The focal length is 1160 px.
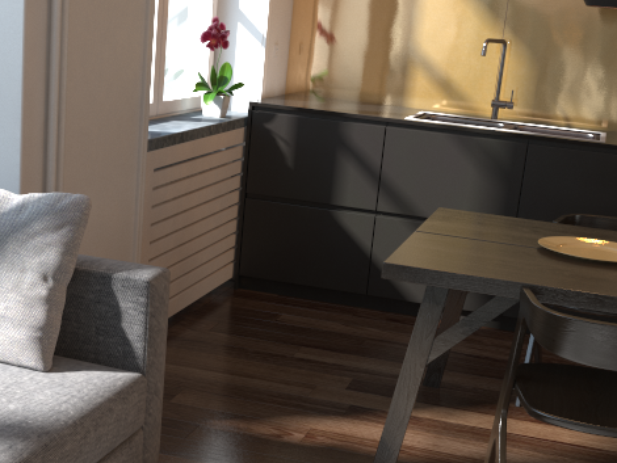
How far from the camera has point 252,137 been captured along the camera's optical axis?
17.8ft

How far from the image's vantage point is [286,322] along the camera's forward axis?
5.09m

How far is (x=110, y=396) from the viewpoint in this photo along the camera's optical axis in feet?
9.06

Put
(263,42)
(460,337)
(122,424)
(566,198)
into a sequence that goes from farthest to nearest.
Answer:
(263,42) > (566,198) > (460,337) > (122,424)

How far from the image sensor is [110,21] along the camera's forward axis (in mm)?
3869

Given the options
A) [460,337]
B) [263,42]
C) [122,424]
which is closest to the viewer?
[122,424]

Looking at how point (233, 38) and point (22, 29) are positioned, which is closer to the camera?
point (22, 29)

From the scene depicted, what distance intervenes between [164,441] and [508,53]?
119 inches

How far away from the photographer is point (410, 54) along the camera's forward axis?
19.3 ft

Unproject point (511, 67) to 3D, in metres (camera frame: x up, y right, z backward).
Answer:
(0.79, 0.98, -5.79)

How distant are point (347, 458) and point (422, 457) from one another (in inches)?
9.9

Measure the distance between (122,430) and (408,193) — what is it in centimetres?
273

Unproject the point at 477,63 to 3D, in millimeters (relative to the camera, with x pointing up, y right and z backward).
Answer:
(812, 823, -5824)

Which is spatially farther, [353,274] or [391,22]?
[391,22]

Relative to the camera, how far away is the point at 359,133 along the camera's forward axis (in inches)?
209

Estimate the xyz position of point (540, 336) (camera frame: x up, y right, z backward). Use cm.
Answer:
(-27, 59, -293)

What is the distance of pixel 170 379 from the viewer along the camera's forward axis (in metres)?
4.16

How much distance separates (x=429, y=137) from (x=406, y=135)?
0.35 ft

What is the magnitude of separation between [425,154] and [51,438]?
308 cm

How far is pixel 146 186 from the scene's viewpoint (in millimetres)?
4331

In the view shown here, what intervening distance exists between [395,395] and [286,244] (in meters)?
2.22

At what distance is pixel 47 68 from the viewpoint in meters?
3.47

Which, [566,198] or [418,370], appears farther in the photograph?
[566,198]
